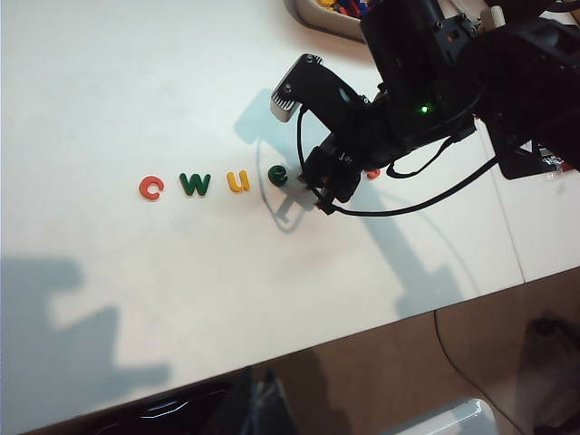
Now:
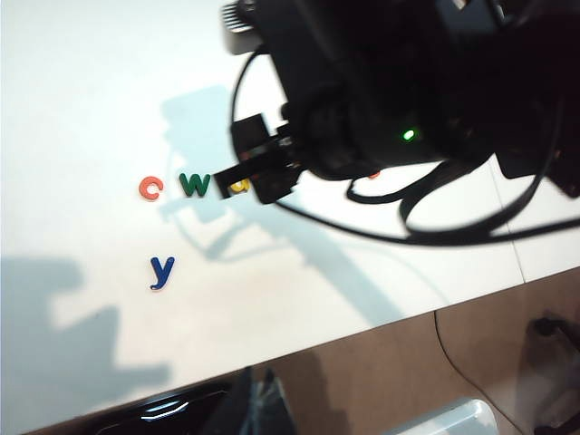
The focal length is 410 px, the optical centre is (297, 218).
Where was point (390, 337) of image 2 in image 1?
[389, 337]
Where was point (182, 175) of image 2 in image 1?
[182, 175]
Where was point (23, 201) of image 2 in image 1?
[22, 200]
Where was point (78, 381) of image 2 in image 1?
[78, 381]
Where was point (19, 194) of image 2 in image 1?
[19, 193]
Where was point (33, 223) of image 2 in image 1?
[33, 222]
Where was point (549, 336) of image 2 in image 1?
[549, 336]
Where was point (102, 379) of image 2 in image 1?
[102, 379]
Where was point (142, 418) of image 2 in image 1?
[142, 417]
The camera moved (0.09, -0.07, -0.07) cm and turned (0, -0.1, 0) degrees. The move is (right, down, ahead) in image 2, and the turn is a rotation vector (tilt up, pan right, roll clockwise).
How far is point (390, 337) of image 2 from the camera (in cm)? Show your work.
Same point in image 1: (389, 337)
Lens distortion: small
Corrected for the turn = (389, 337) rotated by (0, 0.1, 0) degrees = (390, 337)
Disparity in x = 390 − 390 = 0 px, too small to triangulate
Estimated depth ≈ 140.2 cm
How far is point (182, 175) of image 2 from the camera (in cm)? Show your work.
Same point in image 1: (182, 175)
Lens distortion: small
Corrected for the turn = (182, 175) rotated by (0, 0.1, 0) degrees = (183, 175)
Disparity in x = 183 − 182 = 1 px, too small to triangulate
Estimated depth ≈ 44.2 cm
